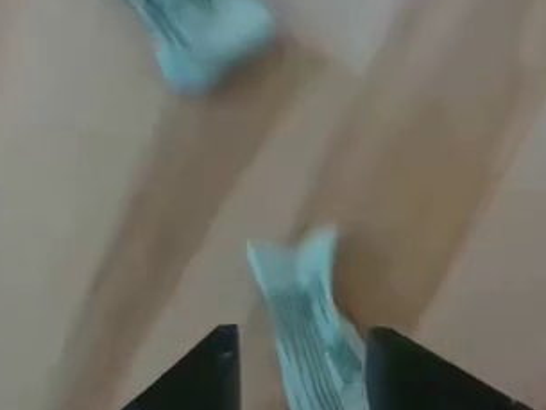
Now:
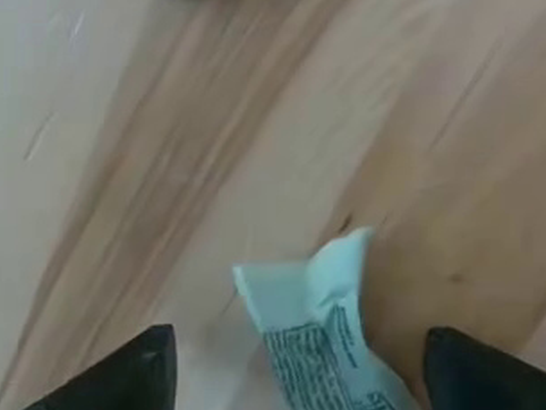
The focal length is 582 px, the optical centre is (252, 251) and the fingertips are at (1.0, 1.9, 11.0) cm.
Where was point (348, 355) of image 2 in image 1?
[323, 313]
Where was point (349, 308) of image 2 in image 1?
[324, 282]
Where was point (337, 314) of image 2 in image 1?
[316, 285]
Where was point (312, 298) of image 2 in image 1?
[299, 274]
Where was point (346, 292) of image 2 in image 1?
[321, 271]
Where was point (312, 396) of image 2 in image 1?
[297, 339]
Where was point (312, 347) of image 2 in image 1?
[299, 306]
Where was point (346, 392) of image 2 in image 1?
[320, 338]
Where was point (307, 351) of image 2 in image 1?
[295, 309]
